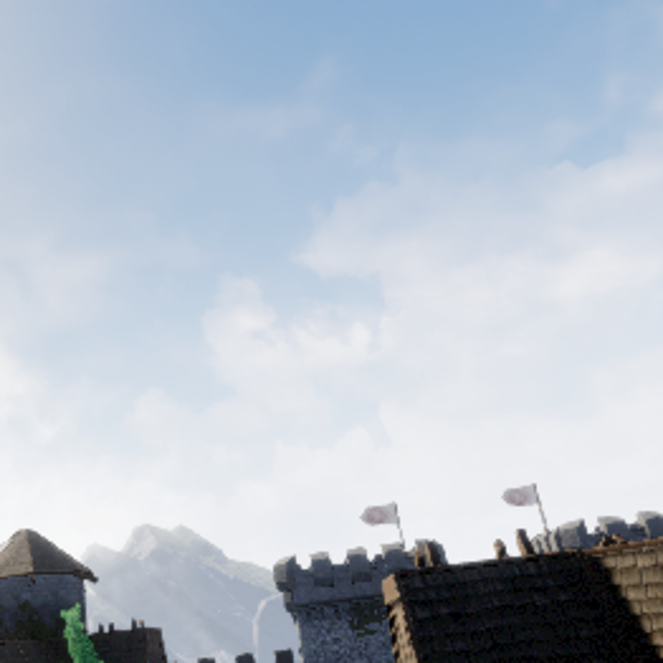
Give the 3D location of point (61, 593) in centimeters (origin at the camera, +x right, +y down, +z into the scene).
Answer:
(-1263, 1188, 3658)

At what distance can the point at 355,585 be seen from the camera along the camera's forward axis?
198ft

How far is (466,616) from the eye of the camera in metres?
13.9

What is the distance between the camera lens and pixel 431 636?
44.9 ft

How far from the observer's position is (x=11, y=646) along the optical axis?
31.2 metres

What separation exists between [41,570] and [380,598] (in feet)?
97.5

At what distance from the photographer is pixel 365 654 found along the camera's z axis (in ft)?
195

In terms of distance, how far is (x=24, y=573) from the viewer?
35470mm

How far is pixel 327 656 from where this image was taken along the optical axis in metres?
59.2

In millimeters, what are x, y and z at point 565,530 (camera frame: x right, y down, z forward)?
(14792, 13163, 62013)

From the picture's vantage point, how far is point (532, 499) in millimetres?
71950

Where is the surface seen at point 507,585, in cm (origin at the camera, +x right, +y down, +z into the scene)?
(252, 395, 1430)

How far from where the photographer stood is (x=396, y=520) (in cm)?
7105
